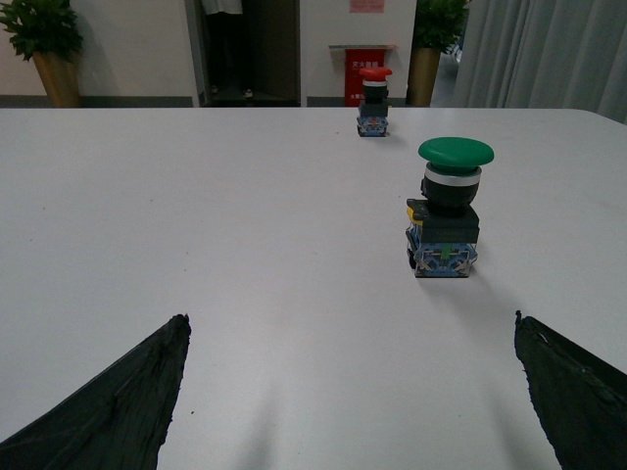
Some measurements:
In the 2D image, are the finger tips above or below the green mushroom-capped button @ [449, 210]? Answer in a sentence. The finger tips appear below the green mushroom-capped button @ [449, 210] in the 2D image.
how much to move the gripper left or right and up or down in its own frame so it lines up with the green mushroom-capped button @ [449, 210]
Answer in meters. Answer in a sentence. Shift 0.068 m to the right and 0.026 m down.
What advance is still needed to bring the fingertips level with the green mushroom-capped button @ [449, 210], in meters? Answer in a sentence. That'd be 0.123 m.
